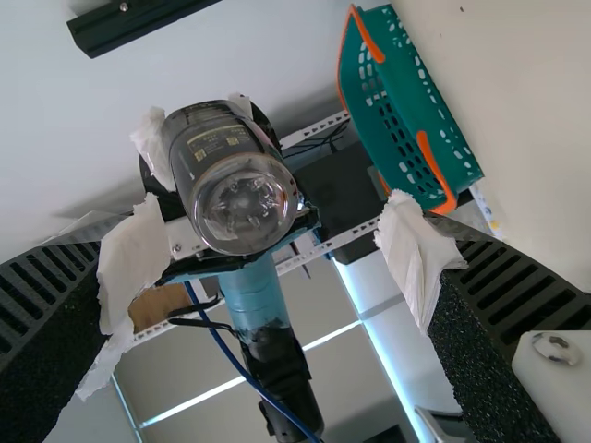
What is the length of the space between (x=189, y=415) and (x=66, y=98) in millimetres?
2331

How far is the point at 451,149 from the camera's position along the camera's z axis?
22.03 inches

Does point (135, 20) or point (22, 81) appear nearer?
point (135, 20)

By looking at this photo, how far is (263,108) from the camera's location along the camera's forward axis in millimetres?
1123

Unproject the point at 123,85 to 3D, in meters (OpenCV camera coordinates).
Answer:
(-0.346, -0.273, 0.719)

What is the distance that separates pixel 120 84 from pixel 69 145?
0.244 meters

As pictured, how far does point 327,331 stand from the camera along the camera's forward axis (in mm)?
2427

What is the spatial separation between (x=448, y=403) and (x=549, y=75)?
2.482 meters

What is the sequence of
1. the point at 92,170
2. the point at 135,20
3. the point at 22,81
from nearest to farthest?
the point at 135,20
the point at 22,81
the point at 92,170

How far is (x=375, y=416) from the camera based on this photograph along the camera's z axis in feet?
7.702

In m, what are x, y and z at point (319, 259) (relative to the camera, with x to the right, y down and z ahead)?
(0.160, 0.260, 2.471)

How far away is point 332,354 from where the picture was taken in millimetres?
2405

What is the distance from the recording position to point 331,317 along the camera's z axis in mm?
2433

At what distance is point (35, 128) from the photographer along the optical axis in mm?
737

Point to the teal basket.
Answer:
[397,110]

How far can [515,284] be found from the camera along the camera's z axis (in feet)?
0.245

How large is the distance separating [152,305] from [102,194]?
413 millimetres

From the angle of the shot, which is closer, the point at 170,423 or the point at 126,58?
the point at 126,58
